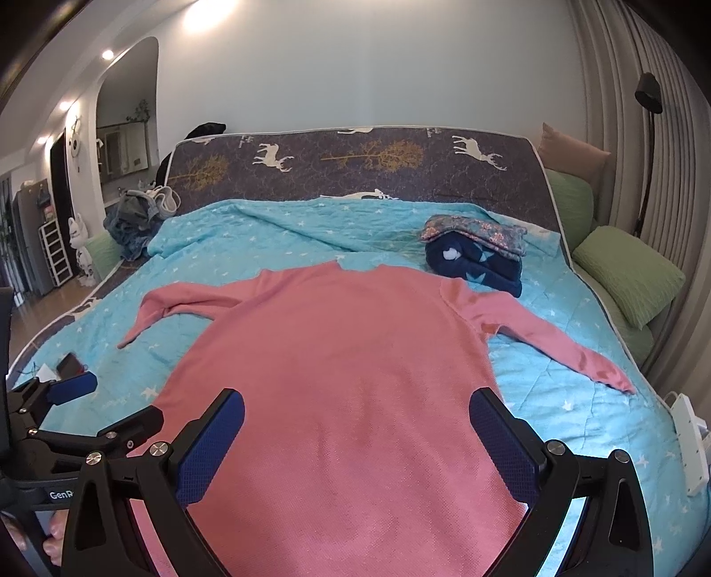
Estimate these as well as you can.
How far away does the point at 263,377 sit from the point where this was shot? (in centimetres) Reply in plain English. Its depth is about 27.9cm.
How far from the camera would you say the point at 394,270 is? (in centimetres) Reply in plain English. It's 47.7cm away.
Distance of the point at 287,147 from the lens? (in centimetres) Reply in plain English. That's 110.0cm.
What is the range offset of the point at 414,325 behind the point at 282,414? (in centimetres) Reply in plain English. The point at 414,325 sits 10.3cm further back.
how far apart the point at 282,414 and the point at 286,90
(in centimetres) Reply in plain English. About 149.9cm, straight-line.
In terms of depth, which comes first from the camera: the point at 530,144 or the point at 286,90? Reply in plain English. The point at 530,144.
